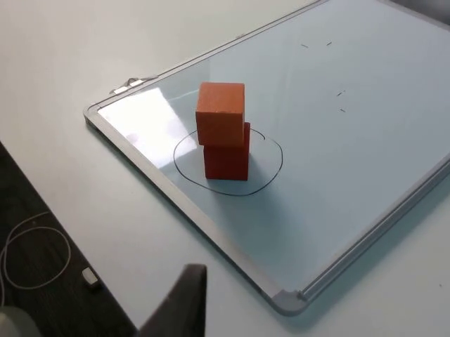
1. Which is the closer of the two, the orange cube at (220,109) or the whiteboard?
The orange cube.
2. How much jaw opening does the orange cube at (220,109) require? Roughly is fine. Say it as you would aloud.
Five centimetres.
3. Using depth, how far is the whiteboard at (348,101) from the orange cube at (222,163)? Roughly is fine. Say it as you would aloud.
Twenty-three centimetres.
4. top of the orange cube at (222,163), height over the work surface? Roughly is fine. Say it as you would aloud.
Five centimetres.
